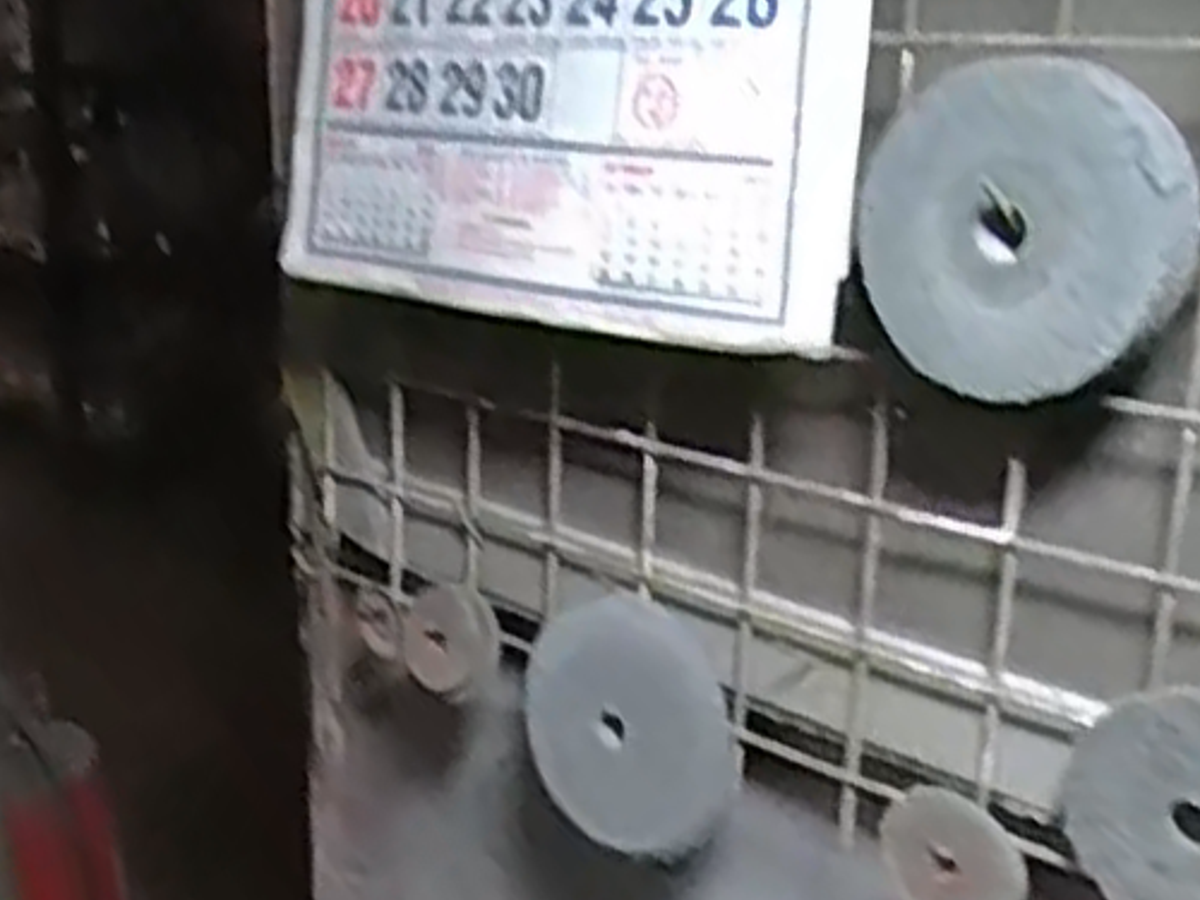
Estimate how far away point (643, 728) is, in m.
0.685
